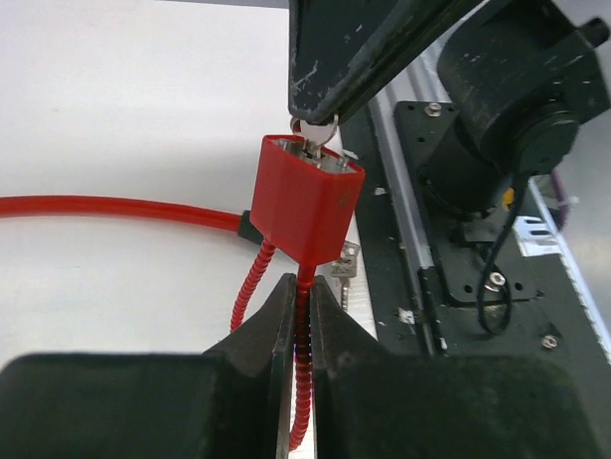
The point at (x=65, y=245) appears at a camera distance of 26 cm.
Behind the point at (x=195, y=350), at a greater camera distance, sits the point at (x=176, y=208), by 4 cm.
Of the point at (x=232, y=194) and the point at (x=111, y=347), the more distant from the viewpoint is the point at (x=232, y=194).
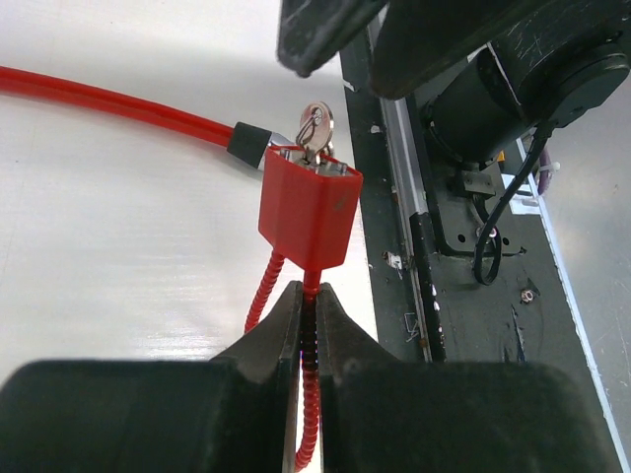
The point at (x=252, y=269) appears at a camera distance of 22 cm.
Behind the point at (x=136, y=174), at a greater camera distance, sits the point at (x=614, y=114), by 21 cm.
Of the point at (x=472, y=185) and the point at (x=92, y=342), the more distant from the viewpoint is the point at (x=472, y=185).
